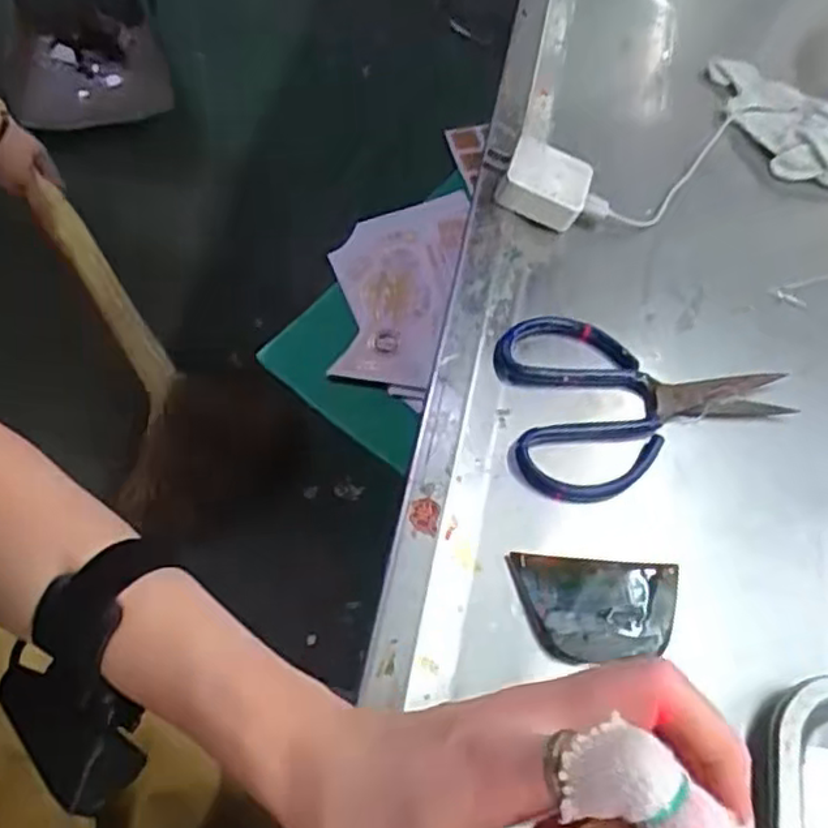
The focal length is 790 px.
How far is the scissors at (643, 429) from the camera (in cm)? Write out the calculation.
Edge pixels: (496, 376), (784, 376)
Actual size across the line of sight ≈ 17.0 cm
Size in pixels = 784 − 496 = 288 px
Distance = focal length × actual size ÷ size in pixels = 790 × 17.0 ÷ 288 = 46.6 cm
